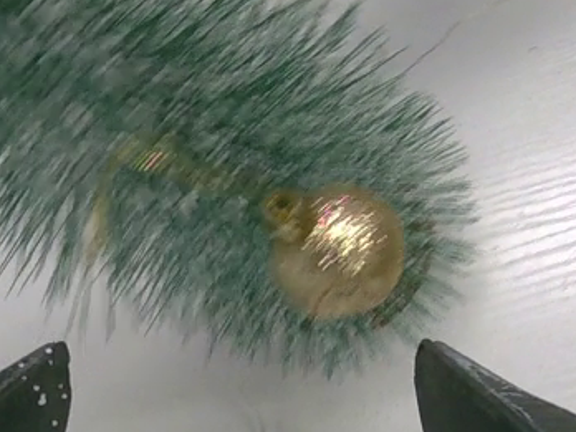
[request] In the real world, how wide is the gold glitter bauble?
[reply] around 3.7 centimeters
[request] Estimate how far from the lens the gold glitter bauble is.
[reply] around 17.2 centimeters
